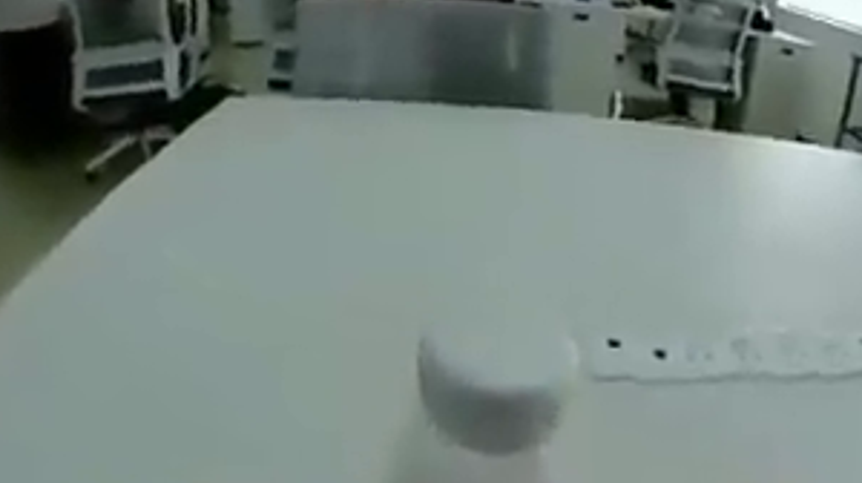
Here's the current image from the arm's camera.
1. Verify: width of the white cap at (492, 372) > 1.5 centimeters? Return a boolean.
True
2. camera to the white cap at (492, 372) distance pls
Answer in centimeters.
11.0 centimeters
